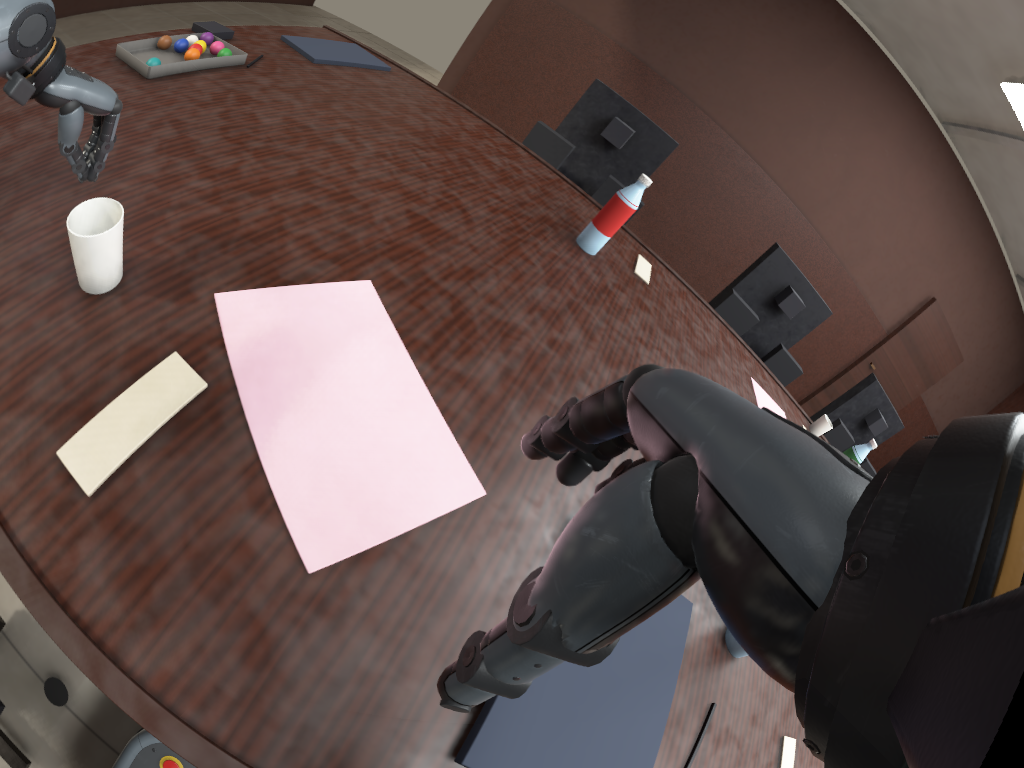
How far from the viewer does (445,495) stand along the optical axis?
0.490 metres

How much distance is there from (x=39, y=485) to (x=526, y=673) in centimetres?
46.0

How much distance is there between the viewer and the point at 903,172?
247.5 centimetres

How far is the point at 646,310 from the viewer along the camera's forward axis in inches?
45.71

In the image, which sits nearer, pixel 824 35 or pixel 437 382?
pixel 437 382

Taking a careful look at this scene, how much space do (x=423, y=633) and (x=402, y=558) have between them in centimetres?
8.2

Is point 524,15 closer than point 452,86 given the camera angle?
Yes

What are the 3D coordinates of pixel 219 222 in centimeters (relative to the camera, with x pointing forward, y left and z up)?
(51.2, 43.5, 24.0)

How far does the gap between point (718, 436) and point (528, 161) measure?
153.1 cm

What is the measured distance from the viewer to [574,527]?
93mm

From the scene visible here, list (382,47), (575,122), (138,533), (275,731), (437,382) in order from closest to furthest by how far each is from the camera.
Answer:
(275,731), (138,533), (437,382), (575,122), (382,47)

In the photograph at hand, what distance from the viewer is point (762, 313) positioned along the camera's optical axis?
2.188m

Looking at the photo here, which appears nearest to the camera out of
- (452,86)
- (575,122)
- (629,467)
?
(629,467)

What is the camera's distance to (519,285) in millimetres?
852

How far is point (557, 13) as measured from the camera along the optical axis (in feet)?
9.268

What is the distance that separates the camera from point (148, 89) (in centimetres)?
55.6

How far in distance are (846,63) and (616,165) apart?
2.822m

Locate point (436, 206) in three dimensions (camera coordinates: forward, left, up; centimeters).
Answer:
(85.9, 16.0, 37.6)

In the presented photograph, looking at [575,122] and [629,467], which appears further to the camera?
[575,122]

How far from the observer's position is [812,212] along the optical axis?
310.3 cm

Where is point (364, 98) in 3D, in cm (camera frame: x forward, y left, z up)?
(102.2, 42.8, 82.9)

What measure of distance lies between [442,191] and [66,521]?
919 mm

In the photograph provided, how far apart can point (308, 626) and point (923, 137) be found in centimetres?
498.6
